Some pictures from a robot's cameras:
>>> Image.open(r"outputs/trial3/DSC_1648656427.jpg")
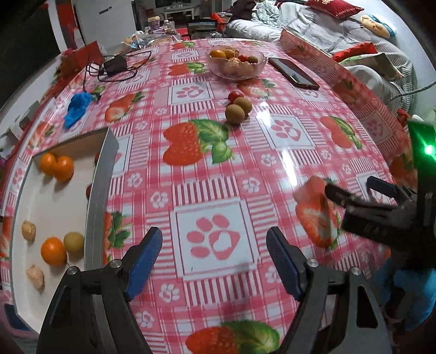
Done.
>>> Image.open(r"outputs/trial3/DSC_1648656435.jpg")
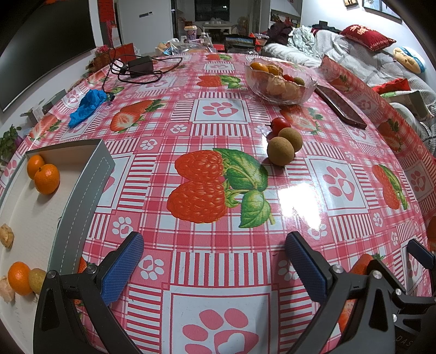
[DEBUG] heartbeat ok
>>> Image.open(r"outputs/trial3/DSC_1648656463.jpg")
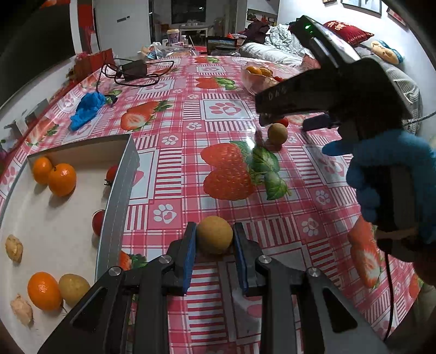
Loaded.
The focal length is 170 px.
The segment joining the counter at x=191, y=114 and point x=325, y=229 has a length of 21.8 centimeters.
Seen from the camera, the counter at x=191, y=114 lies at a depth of 22.1 centimeters.
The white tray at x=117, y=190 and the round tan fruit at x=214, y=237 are 8.0 centimeters apart.
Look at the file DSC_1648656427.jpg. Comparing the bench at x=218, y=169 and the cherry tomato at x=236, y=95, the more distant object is the cherry tomato.
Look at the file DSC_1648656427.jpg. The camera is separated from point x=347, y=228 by 9.6 centimeters.
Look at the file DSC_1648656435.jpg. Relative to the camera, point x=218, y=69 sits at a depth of 32.9 centimeters.
